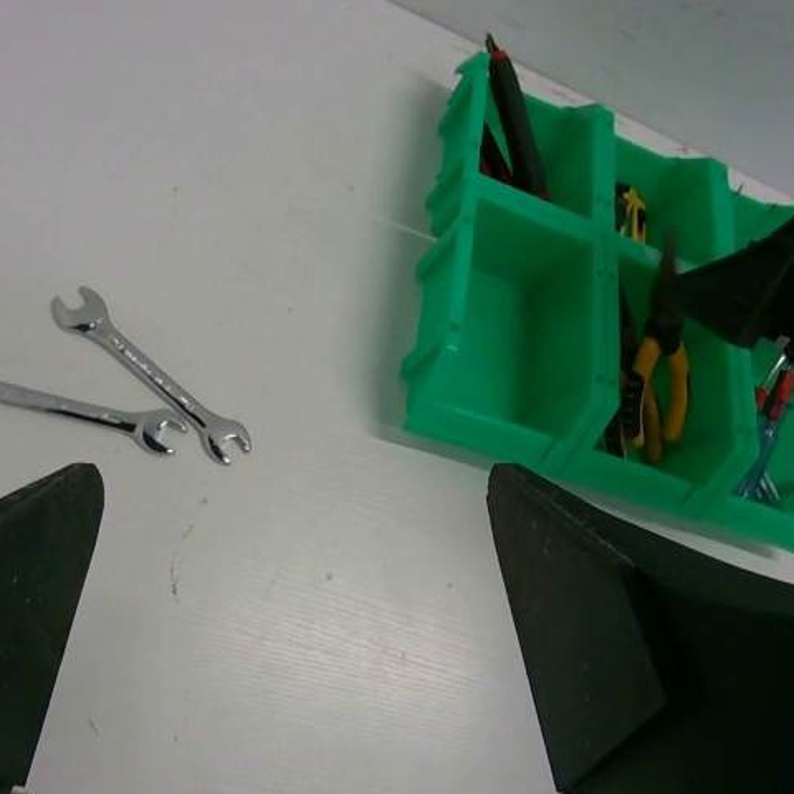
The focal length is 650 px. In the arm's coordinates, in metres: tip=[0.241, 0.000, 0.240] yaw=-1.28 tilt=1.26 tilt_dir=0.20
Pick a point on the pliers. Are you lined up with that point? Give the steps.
Pliers: at (662, 343)
Where the gripper would land, going straight down: (183, 583)
Gap right in the image ≈ 0.332 m
Gap up in the image ≈ 0.176 m
Image right, in the arm's axes = (cos(yaw), sin(yaw)) = (cos(-1.28), sin(-1.28)) = (0.287, -0.958)
Image up, in the arm's axes = (-sin(yaw), cos(yaw)) = (0.958, 0.287)
Move = gap right × image right + gap up × image up = 0.332 × (0.287, -0.958) + 0.176 × (0.958, 0.287) = (0.264, -0.268) m
New position = tip + move = (0.241, 0.000) + (0.264, -0.268) = (0.505, -0.268) m
Distance to move = √(0.264² + (-0.268)²) = 0.376 m
Lined up (within 0.02 m)? 0.376 ≥ 0.02, so no
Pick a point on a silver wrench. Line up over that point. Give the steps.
Silver wrench: at (88, 321)
Where the gripper would land, going straight down: (183, 583)
Gap right in the image ≈ -0.071 m
Gap up in the image ≈ 0.159 m
Image right, in the arm's axes = (cos(yaw), sin(yaw)) = (cos(-1.28), sin(-1.28)) = (0.287, -0.958)
Image up, in the arm's axes = (-sin(yaw), cos(yaw)) = (0.958, 0.287)
Move = gap right × image right + gap up × image up = -0.071 × (0.287, -0.958) + 0.159 × (0.958, 0.287) = (0.132, 0.114) m
New position = tip + move = (0.241, 0.000) + (0.132, 0.114) = (0.373, 0.114) m
Distance to move = √(0.132² + 0.114²) = 0.174 m
Lined up before the move (within 0.02 m)? 0.174 ≥ 0.02, so no
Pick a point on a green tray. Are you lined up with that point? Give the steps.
Green tray: at (510, 371)
Where the gripper would land, going straight down: (183, 583)
Gap right in the image ≈ 0.240 m
Gap up in the image ≈ 0.168 m
Image right, in the arm's axes = (cos(yaw), sin(yaw)) = (cos(-1.28), sin(-1.28)) = (0.287, -0.958)
Image up, in the arm's axes = (-sin(yaw), cos(yaw)) = (0.958, 0.287)
Move = gap right × image right + gap up × image up = 0.240 × (0.287, -0.958) + 0.168 × (0.958, 0.287) = (0.230, -0.182) m
New position = tip + move = (0.241, 0.000) + (0.230, -0.182) = (0.471, -0.182) m
Distance to move = √(0.230² + (-0.182)²) = 0.293 m
Lined up (within 0.02 m)? 0.293 ≥ 0.02, so no
